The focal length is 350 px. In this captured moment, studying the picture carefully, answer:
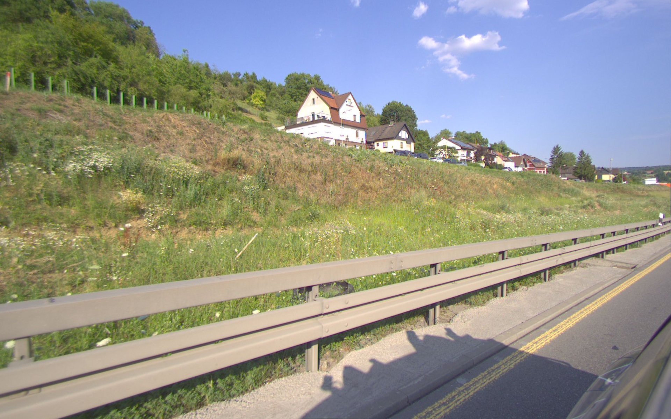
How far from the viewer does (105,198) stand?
29.8 feet

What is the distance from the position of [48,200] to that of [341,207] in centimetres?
1118

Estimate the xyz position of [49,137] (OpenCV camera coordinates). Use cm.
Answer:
(-840, -196, 1035)

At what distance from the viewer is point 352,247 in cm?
819

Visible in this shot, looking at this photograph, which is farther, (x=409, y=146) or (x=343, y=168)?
(x=409, y=146)

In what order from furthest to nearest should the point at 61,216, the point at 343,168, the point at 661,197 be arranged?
the point at 661,197 > the point at 343,168 > the point at 61,216

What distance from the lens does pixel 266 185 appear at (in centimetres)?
1504

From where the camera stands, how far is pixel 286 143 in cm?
2104

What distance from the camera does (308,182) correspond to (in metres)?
17.6

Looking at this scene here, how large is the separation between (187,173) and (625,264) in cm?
1340

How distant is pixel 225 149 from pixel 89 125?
16.0 feet

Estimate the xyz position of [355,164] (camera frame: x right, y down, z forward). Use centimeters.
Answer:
(161, -256, 2264)

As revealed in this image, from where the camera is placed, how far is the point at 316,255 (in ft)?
27.0

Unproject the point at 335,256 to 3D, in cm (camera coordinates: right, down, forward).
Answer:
(9, 103, 729)

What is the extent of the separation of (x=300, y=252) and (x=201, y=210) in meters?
4.14

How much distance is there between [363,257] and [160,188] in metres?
7.22

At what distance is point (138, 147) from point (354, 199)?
421 inches

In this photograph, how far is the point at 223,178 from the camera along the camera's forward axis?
13295 millimetres

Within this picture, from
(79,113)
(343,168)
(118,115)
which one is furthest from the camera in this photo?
(343,168)

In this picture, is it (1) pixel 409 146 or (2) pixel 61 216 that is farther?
(1) pixel 409 146

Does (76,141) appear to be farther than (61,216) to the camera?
Yes

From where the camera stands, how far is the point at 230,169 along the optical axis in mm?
14225

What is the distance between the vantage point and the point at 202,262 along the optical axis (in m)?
6.71
